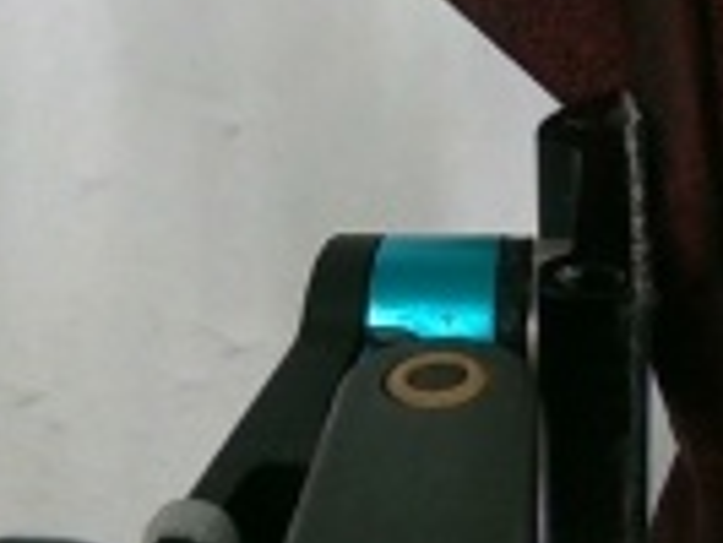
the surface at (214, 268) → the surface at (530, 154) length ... 43 mm
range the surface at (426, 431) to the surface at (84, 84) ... 110 mm
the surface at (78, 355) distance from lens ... 162 mm
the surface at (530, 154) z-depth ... 156 mm
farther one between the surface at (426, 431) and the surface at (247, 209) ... the surface at (247, 209)
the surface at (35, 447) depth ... 161 mm
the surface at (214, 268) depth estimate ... 160 mm
